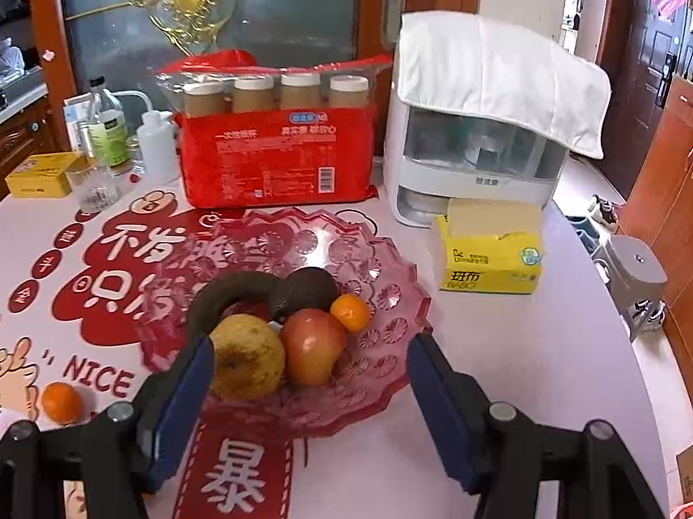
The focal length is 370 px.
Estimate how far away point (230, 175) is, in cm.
49.7
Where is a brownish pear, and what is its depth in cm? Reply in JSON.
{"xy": [248, 357], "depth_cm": 26.3}
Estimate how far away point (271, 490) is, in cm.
25.2
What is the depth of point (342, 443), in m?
0.28
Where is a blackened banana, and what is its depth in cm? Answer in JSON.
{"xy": [228, 295], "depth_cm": 35.9}
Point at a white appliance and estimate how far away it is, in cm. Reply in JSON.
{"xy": [476, 148], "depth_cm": 41.9}
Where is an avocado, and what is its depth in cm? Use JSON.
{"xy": [306, 289], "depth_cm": 35.4}
